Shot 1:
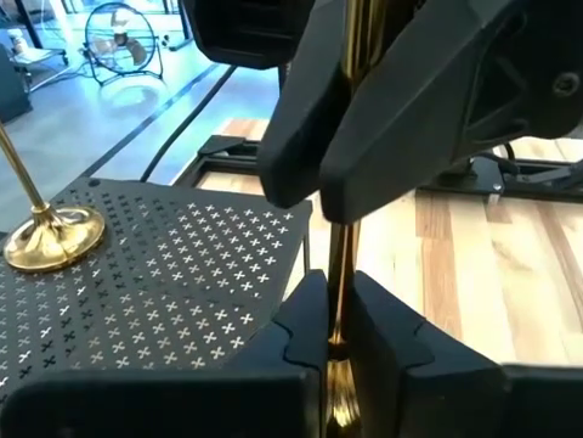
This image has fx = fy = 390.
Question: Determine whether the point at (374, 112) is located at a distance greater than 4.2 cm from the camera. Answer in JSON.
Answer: {"result": true}

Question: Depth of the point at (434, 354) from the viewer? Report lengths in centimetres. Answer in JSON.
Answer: {"result_cm": 6.1}

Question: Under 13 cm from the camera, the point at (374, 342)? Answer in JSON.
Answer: {"result": true}

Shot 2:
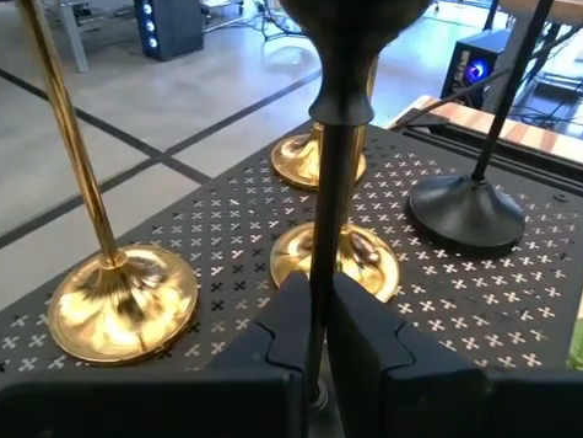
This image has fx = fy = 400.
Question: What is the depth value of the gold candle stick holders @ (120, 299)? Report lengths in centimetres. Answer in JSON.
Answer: {"result_cm": 17.6}

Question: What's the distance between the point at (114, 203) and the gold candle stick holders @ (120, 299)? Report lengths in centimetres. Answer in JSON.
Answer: {"result_cm": 180.2}

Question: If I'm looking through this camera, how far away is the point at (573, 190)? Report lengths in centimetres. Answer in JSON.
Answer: {"result_cm": 50.7}

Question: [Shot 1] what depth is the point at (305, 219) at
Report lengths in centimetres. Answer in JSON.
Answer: {"result_cm": 30.8}

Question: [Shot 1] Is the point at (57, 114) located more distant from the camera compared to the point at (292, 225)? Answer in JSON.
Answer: {"result": true}

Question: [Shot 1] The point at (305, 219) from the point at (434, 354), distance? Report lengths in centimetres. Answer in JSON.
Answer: {"result_cm": 24.8}

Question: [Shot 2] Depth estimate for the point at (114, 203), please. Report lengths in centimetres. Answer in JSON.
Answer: {"result_cm": 181.4}

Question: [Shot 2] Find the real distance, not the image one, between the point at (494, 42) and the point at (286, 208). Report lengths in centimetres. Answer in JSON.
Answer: {"result_cm": 245.0}

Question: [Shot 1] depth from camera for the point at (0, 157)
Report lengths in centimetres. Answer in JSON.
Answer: {"result_cm": 258.5}

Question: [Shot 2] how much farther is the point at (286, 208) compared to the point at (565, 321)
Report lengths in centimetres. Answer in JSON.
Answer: {"result_cm": 5.9}

